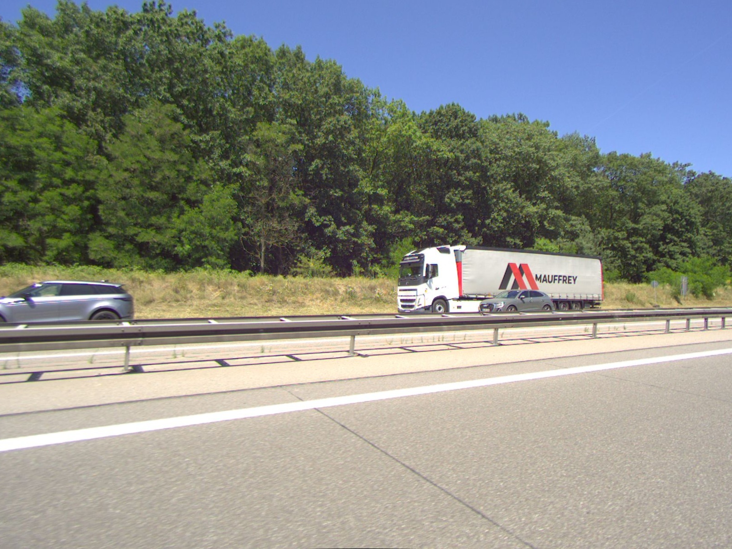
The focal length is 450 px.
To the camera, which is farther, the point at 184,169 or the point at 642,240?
the point at 642,240

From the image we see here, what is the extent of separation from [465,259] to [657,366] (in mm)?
18588

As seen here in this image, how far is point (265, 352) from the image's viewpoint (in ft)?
28.6

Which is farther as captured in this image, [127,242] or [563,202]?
[563,202]

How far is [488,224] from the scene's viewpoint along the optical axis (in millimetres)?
62395

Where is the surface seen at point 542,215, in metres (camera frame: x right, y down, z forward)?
(23.72, -7.65, 60.84)

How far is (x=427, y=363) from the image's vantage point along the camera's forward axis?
7.76m

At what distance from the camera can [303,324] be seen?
8.09 metres

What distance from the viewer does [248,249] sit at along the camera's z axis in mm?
48905

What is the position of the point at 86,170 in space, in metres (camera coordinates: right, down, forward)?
(-19.74, -7.04, 31.75)

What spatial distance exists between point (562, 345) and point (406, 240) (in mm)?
40593

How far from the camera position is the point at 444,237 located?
2197 inches

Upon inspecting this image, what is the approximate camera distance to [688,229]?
250ft

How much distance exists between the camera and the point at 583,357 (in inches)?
339

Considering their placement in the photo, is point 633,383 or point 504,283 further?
point 504,283

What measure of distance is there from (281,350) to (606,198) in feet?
262

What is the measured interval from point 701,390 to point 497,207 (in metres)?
54.5

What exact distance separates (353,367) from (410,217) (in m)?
47.0

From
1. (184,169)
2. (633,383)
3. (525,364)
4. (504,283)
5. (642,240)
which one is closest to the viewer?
(633,383)

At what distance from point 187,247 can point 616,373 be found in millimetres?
31838

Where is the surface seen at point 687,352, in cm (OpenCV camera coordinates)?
(685, 159, 960)

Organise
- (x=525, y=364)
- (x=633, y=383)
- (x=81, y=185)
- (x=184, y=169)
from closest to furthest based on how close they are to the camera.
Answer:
1. (x=633, y=383)
2. (x=525, y=364)
3. (x=81, y=185)
4. (x=184, y=169)

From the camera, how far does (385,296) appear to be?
111 feet
